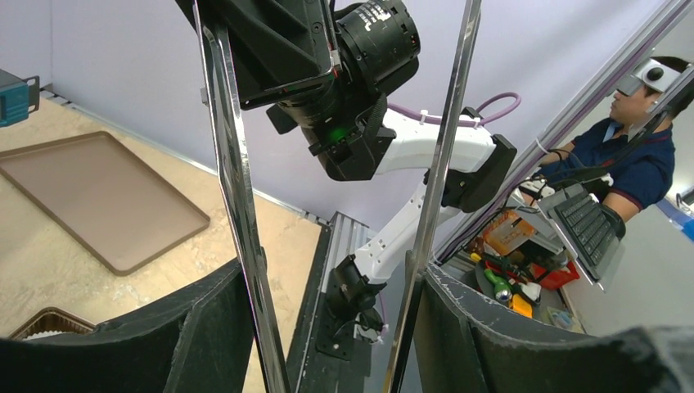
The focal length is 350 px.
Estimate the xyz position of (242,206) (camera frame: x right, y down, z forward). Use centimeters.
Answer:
(-3.5, 0.3, 11.2)

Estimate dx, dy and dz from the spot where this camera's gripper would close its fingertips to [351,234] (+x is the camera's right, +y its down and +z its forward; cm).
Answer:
(0.7, 6.9, 76.4)

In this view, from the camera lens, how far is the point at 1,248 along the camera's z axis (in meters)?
0.512

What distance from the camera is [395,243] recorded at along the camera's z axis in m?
0.573

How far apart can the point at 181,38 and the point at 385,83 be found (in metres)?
0.627

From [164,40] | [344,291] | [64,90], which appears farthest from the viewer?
[64,90]

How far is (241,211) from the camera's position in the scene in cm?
11.2

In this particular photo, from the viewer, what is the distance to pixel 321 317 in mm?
675

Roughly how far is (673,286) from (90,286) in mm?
2892

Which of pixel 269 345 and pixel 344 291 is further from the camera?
pixel 344 291

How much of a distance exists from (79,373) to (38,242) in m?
0.668

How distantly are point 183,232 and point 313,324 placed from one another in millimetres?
306

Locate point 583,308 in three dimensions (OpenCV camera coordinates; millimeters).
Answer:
(1767, 837, 2656)

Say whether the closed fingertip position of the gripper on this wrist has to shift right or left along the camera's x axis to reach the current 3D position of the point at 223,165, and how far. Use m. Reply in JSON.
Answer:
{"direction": "left", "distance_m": 0.034}

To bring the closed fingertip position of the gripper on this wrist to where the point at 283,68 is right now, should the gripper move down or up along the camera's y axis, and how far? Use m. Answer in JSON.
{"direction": "up", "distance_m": 0.088}

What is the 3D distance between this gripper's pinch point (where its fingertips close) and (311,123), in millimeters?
176

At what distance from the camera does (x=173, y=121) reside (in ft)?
2.767

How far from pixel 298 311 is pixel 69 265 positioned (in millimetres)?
378

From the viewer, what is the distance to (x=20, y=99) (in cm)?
35.9

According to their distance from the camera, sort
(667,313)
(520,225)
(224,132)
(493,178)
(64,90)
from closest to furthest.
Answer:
(224,132)
(493,178)
(64,90)
(520,225)
(667,313)

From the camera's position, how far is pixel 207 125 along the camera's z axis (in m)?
0.840

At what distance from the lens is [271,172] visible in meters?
0.897

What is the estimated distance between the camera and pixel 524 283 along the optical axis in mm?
924

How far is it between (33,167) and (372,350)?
706 millimetres

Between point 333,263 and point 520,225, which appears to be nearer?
point 333,263

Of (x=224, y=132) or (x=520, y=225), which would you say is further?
(x=520, y=225)

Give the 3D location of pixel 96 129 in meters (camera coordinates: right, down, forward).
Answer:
(-0.556, -0.149, 0.763)
